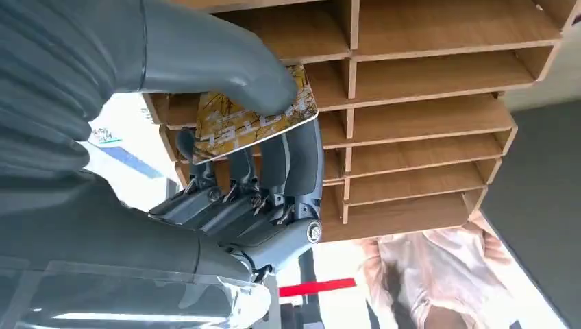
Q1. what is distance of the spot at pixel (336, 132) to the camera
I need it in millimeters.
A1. 175mm

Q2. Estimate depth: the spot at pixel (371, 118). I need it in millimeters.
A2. 179mm

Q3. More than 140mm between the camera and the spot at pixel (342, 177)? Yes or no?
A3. yes

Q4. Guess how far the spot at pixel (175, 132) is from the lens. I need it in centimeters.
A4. 16.5cm

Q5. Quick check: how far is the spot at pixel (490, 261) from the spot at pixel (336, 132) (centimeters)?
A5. 83.1cm

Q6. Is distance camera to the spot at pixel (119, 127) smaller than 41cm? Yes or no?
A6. yes

